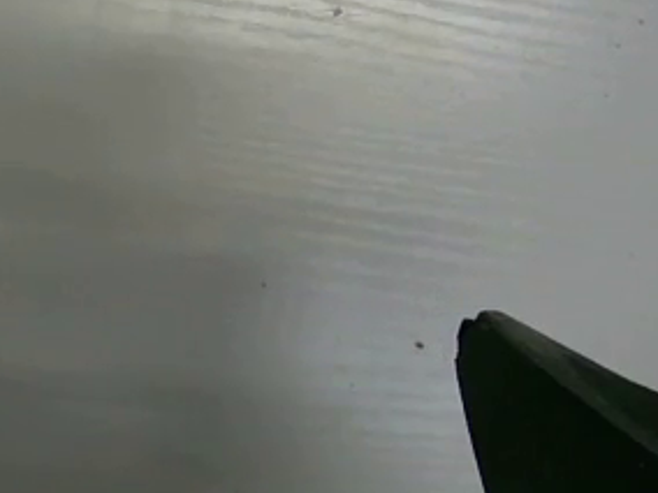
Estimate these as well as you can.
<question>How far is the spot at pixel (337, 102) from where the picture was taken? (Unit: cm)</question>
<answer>21.6cm</answer>
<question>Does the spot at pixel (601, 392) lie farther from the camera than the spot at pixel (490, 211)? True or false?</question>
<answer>False</answer>
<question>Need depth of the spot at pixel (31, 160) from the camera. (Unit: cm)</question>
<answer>20.4cm</answer>
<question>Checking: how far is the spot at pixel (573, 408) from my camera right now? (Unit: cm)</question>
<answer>11.1cm</answer>
